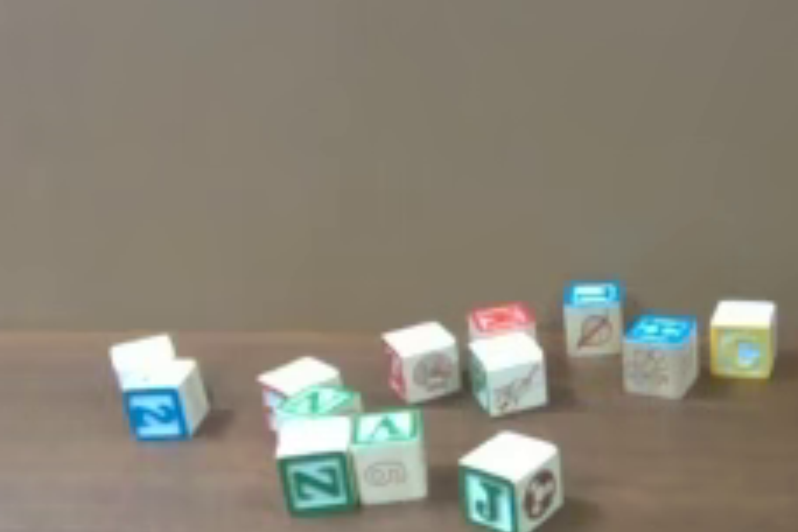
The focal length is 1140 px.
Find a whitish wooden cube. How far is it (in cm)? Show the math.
Pixel: (509, 474)
Opposite edges: (460, 484), (561, 484)
Size in pixels = 561 - 460 = 101 px
True size ≈ 4.2 cm
Depth = focal length * true size / size in pixels = 1140 * 4.2 / 101 = 47.4 cm
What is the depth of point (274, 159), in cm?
64.3
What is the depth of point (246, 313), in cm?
69.3
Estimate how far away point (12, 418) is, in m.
0.609
